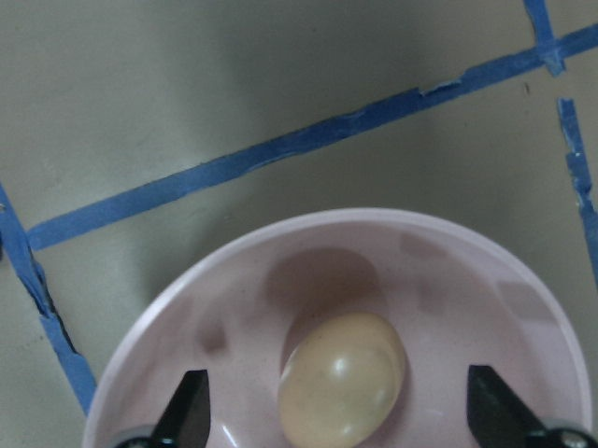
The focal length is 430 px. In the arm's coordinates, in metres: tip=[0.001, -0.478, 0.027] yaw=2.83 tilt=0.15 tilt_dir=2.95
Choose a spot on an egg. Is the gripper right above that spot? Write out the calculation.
Egg: at (341, 380)
Where the gripper would land: (335, 380)
Error right in the picture ≈ 0.002 m
Error up in the picture ≈ 0.001 m
Picture right, in the arm's axes = (cos(yaw), sin(yaw)) = (cos(2.83), sin(2.83)) = (-0.952, 0.307)
Picture up, in the arm's axes = (-sin(yaw), cos(yaw)) = (-0.307, -0.952)
Move = error right × picture right + error up × picture up = 0.002 × (-0.952, 0.307) + 0.001 × (-0.307, -0.952) = (-0.002, 0.000) m
Goal = tip + move = (0.001, -0.478) + (-0.002, 0.000) = (-0.001, -0.478) m
Length of the move = √((-0.002)² + 0.000²) = 0.002 m
Lined up (within 0.02 m)? 0.002 < 0.02, so yes
